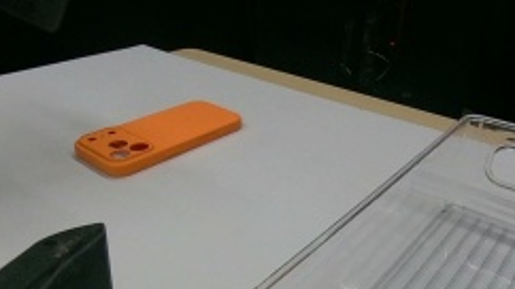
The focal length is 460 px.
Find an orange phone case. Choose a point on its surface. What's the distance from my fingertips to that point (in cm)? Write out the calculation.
Where the fingertips would meet: pixel (323, 238), depth ≈ 11.2 cm
Orange phone case: pixel (160, 134), depth ≈ 42.6 cm
Ahead = object depth − fingertip depth = 42.6 − 11.2 = 31.4 cm
Right of the fingertips ≈ -12.5 cm
Down from the fingertips ≈ -7.7 cm
Total distance = √(ahead² + right² + down²) = √(31.4² + (-12.5)² + (-7.7)²) = 34.7 cm
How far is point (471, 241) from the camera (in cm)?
31.8
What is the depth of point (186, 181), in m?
0.379
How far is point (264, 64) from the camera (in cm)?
176.0
